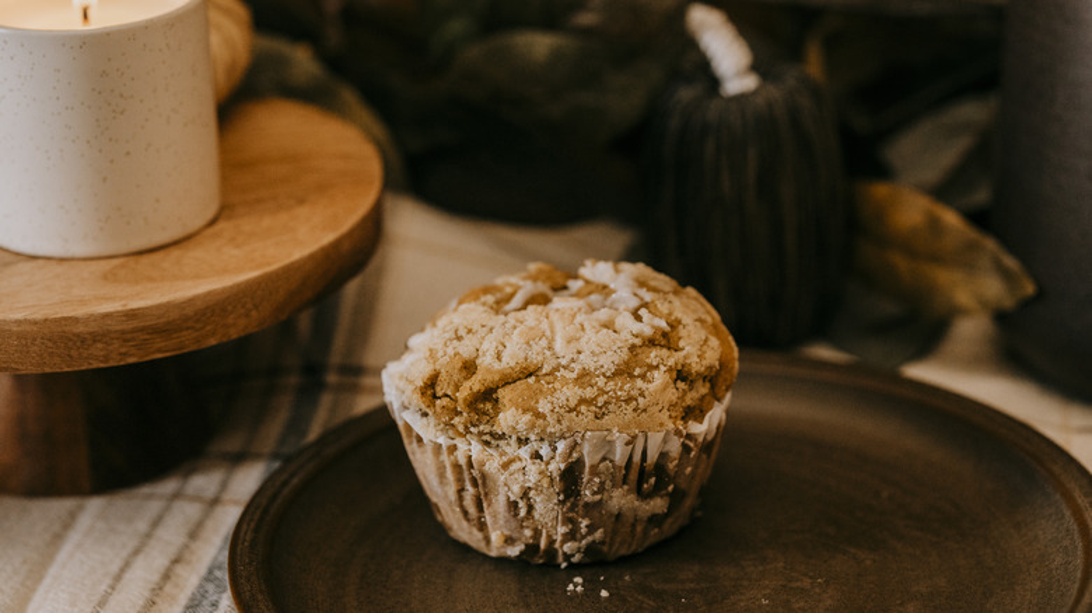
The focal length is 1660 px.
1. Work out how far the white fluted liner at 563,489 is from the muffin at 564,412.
about 0.8 inches
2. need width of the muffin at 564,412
about 3.1 inches
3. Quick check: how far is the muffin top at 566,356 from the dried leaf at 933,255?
about 6.8 inches
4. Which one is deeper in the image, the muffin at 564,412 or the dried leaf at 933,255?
the dried leaf
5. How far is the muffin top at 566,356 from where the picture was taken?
about 14.7 inches
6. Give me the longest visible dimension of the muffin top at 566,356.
about 3.1 inches
